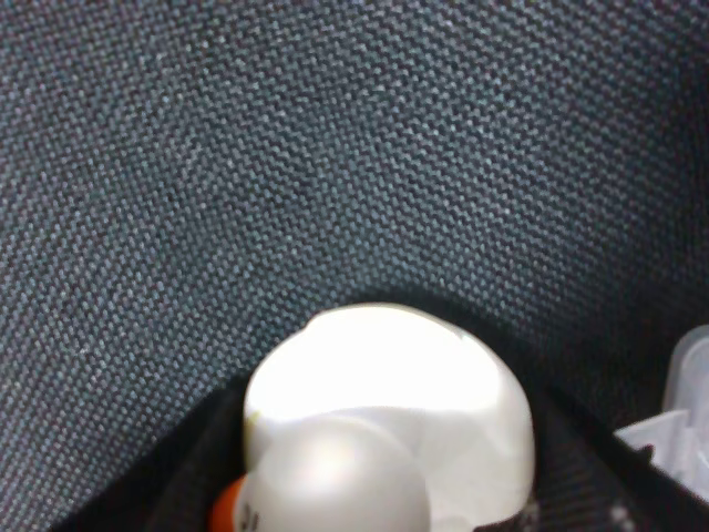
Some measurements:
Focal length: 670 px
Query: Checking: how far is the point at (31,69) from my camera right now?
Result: 108 mm
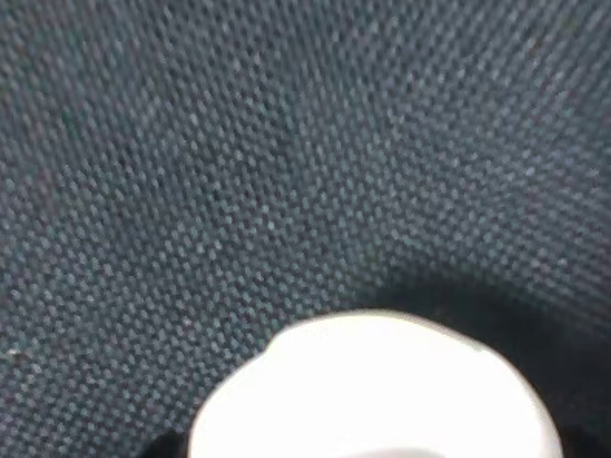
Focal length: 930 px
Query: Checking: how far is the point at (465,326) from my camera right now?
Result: 136 mm
